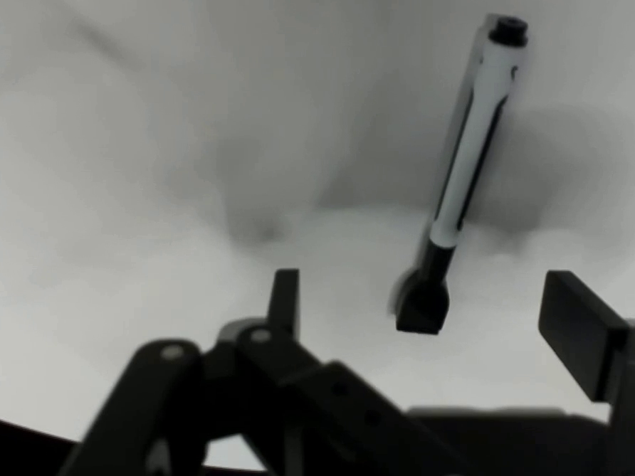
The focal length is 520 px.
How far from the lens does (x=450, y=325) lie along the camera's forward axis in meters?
0.220

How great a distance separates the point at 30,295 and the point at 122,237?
59 millimetres

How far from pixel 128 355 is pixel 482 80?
19.5cm

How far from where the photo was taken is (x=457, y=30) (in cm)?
14.3

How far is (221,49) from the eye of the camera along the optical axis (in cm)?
15.1

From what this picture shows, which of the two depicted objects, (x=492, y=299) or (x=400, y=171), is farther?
(x=492, y=299)

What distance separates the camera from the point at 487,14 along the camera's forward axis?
14.0 centimetres

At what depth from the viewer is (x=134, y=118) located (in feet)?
0.546

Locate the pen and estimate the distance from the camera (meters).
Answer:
(468,161), 0.166 meters

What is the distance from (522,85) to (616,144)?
0.038m

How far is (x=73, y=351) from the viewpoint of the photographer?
9.73 inches

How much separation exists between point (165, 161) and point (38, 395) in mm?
173

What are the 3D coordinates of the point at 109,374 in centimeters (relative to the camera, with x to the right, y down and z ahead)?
(-10.2, 6.7, 25.7)

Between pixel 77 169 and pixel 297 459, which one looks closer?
pixel 297 459

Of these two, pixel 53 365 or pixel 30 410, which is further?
pixel 30 410

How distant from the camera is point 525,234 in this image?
18.7cm

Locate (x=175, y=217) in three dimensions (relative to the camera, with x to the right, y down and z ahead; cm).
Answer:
(-5.2, -0.8, 19.1)

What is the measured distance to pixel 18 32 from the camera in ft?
0.497
